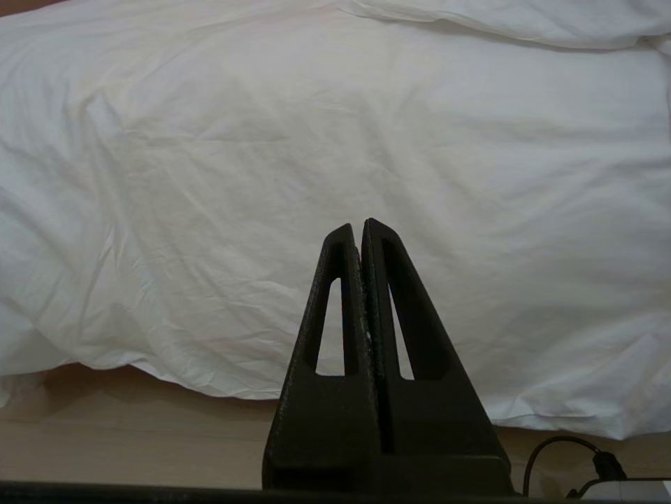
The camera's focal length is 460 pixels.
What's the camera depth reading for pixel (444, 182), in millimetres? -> approximately 472 mm
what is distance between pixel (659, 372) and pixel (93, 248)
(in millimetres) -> approximately 667 mm
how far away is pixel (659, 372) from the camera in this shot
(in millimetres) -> approximately 515 mm
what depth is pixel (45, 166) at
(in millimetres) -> approximately 515 mm
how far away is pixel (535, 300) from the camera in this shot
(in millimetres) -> approximately 487 mm
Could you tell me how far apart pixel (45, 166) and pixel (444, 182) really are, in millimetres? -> approximately 452 mm
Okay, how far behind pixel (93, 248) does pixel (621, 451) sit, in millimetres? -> approximately 188 mm
